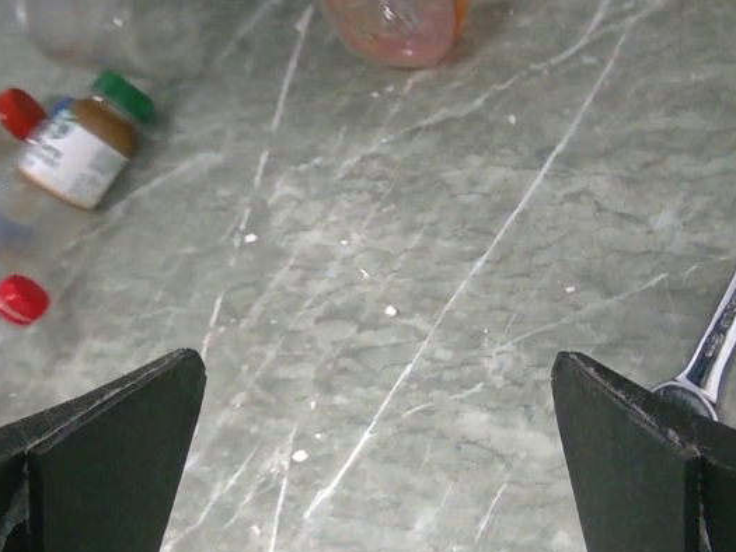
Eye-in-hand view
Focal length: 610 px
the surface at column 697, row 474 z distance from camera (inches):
2.9
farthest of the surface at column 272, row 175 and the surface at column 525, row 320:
surface at column 272, row 175
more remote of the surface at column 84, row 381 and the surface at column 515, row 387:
surface at column 84, row 381
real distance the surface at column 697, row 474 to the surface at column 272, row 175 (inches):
14.1
